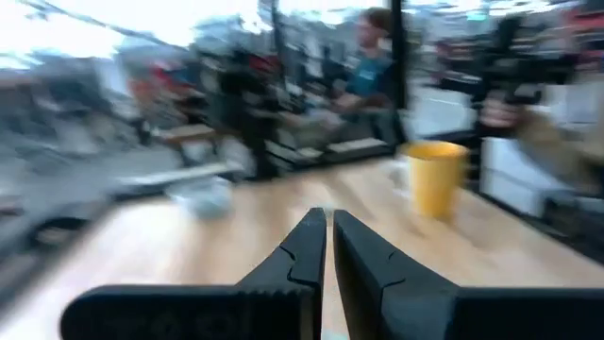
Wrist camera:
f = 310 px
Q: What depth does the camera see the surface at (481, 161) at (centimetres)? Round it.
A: Looks like 79 centimetres.
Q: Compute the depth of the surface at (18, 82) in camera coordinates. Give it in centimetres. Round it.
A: 372 centimetres.
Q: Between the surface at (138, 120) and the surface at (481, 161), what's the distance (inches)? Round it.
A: Around 165 inches, point to point.
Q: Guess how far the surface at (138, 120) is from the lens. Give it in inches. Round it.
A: I'd say 156 inches.
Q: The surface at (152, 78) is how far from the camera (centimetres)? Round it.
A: Close to 378 centimetres.
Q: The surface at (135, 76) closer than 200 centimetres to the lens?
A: no
